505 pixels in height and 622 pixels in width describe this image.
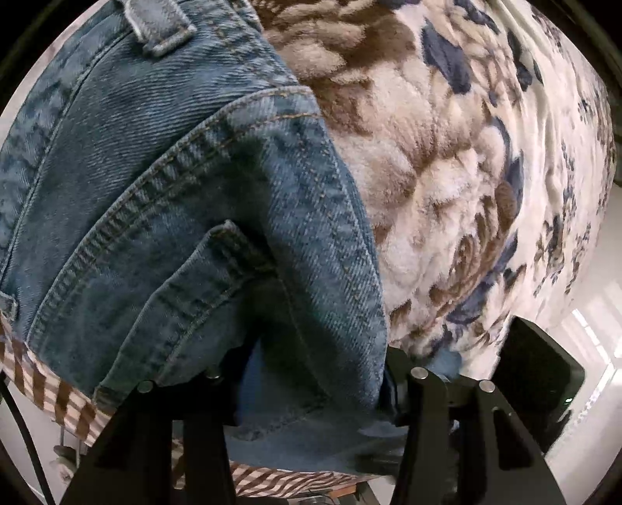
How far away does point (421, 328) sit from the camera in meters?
0.154

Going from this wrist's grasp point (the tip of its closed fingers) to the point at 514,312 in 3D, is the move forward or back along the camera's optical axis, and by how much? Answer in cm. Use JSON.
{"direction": "forward", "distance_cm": 7.5}

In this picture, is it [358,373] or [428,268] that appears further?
[428,268]

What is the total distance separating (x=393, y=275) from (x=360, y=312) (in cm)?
6.4

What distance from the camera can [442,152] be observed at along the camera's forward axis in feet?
0.344

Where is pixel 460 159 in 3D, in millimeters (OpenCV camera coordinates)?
(86, -61, 109)

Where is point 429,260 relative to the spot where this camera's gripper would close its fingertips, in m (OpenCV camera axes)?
(0.072, -0.037, 0.004)

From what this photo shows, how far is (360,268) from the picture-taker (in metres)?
0.072

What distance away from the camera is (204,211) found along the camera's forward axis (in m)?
0.075

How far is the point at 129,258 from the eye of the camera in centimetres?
7.5

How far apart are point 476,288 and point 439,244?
6.5cm

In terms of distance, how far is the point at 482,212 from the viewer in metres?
0.131

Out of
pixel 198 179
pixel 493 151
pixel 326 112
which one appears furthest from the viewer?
pixel 493 151

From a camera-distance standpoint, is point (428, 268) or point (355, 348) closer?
point (355, 348)

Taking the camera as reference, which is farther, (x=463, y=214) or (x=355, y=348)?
(x=463, y=214)

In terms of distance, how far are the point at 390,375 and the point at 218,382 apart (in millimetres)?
59

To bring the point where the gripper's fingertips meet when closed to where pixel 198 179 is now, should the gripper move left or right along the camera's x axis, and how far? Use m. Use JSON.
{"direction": "left", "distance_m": 0.037}

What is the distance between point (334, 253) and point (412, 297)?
3.73 inches

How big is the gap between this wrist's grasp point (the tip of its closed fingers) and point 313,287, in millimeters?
65

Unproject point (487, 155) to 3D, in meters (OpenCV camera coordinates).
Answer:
(0.115, -0.071, 0.113)

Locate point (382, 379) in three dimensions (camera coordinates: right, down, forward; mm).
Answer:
(25, 42, 77)

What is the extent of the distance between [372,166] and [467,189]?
7.0cm

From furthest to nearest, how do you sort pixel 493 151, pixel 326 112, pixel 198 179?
pixel 493 151 → pixel 326 112 → pixel 198 179

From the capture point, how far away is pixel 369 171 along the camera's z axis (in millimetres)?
102

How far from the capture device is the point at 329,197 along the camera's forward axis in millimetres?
66

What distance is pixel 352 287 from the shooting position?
0.236ft

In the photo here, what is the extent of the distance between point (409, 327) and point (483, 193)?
0.351ft
